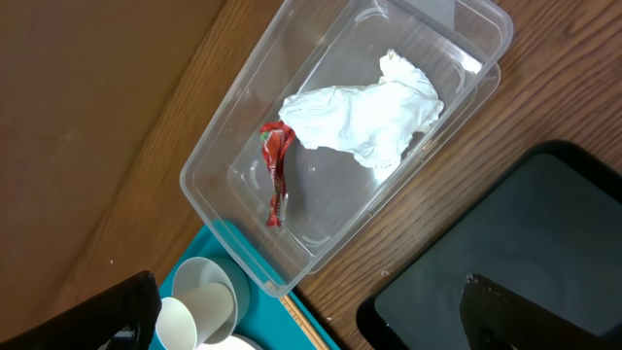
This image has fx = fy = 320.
The white tissue to the right of fingertips? (yes/no)
Yes.
Which side should the gripper move toward to increase its distance from the red wrapper?
Right.
